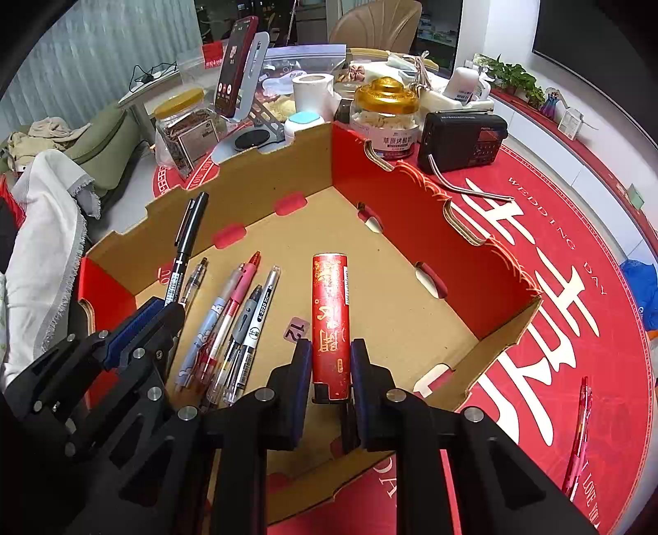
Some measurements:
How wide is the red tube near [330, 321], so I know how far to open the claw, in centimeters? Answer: It's about 1.9 centimeters across.
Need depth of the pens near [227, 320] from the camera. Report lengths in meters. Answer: 0.203 meters or so.
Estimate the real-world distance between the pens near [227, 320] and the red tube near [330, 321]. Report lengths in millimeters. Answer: It's about 121 millimeters.
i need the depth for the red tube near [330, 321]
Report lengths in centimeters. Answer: 12.2 centimeters, roughly.
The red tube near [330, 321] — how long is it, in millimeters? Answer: It measures roughly 76 millimeters.
